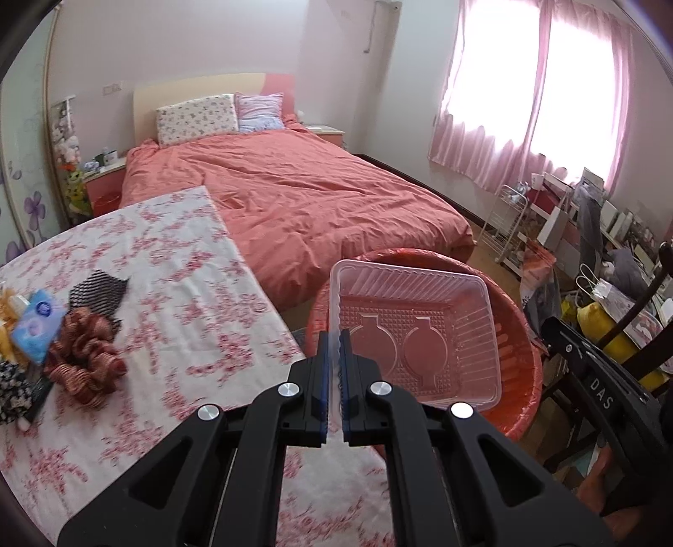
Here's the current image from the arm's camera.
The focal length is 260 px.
Depth estimate for the floral table near (168, 303), please.
(A) 35 centimetres
(B) 22 centimetres
(B)
Determine whether the red basket near (522, 370) or pixel (155, 189) is closer to the camera.
(A) the red basket near (522, 370)
(B) pixel (155, 189)
(A)
does pixel (432, 190) sit closer to the lens than pixel (371, 275) does
(A) No
(B) Yes
(A)
Estimate, in the real 3D scene, the distance from the red basket near (522, 370) to pixel (239, 217).
(A) 164 centimetres
(B) 85 centimetres
(B)
If I'm looking through this camera, how far away is pixel (177, 78)?
(A) 307 centimetres
(B) 140 centimetres
(B)
How far from the camera would you say pixel (523, 128) is?
(A) 147 centimetres
(B) 239 centimetres
(A)
I want to know how far pixel (432, 190) is from the floral table near (168, 303).
(A) 147 centimetres
(B) 278 centimetres
(B)
